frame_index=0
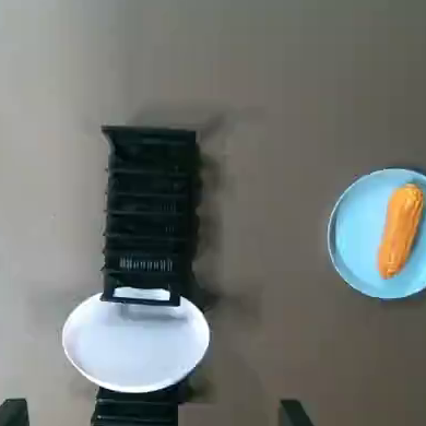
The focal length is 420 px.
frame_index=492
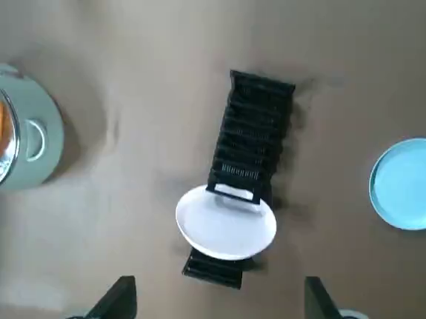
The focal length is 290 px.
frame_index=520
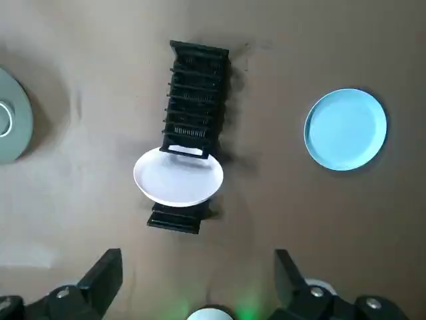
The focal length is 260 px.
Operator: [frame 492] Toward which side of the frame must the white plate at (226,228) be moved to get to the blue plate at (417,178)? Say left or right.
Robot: right
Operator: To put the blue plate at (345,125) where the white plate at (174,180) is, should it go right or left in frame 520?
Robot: left
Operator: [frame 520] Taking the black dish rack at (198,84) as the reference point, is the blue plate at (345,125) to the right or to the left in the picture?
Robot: right
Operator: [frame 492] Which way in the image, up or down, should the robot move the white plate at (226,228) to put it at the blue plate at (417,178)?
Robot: up
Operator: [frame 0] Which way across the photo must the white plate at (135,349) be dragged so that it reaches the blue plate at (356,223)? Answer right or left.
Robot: right
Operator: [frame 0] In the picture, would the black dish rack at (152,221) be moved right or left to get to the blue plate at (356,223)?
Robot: right
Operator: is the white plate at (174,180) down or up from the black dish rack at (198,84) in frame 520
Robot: down
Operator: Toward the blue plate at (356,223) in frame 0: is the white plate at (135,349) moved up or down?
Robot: up
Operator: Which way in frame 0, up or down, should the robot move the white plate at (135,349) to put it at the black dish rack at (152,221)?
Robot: up
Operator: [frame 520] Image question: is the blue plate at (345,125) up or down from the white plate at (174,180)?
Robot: up
